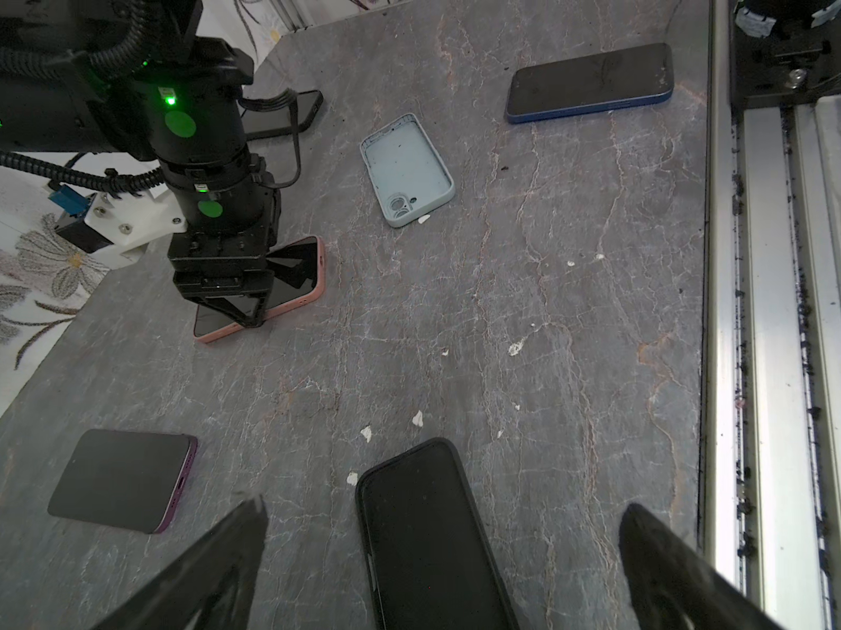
Q: If the camera-carrying gripper advances 200 millimetres, do the fingertips travel past the point even with the light blue case at (x=414, y=186)?
A: no
Q: To reach the light blue case at (x=414, y=186), which way would the purple-edged dark phone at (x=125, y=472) need to slide across the image, right or left?
A: right
Q: relative to the purple-edged dark phone, is the light blue case at (x=414, y=186) down or up in the photo
A: up
Q: Would the fingertips overshoot the level of the purple-edged dark phone were the gripper moved 300 millimetres forward along its axis?
A: yes
